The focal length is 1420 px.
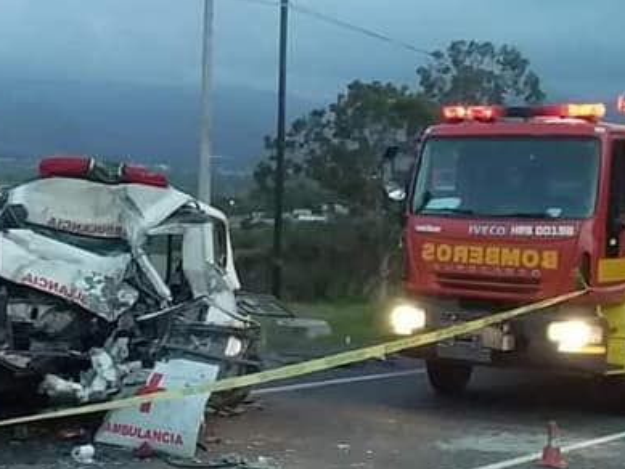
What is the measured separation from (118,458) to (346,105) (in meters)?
21.5

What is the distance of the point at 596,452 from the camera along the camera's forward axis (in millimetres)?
11078

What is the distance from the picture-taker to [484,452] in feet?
35.8

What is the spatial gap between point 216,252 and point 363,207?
19306 mm

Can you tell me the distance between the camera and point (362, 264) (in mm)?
31170

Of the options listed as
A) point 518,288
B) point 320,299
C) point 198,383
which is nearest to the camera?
point 198,383

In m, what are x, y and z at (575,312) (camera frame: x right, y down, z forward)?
(2.28, 0.68, 12.52)

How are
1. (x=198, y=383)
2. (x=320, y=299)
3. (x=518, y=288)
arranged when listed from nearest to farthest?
(x=198, y=383) → (x=518, y=288) → (x=320, y=299)

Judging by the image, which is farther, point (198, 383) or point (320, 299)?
point (320, 299)

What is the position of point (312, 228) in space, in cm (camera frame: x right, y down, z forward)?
(-1, -12, 3184)

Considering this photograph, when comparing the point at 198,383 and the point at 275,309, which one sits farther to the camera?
the point at 275,309

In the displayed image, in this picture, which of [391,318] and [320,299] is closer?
[391,318]

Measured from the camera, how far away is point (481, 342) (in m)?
12.7

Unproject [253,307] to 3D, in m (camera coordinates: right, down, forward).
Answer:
(-0.53, 0.65, 12.55)

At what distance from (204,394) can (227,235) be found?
2481mm

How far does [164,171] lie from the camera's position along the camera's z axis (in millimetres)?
11629

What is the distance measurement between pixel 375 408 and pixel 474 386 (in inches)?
90.8

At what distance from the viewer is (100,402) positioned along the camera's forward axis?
10223 mm

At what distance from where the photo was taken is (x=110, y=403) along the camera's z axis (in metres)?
9.89

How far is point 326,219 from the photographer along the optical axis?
31.8m

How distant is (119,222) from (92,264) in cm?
77

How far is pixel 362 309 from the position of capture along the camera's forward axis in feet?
83.4

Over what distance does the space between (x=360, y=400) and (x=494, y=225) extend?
2.17 meters
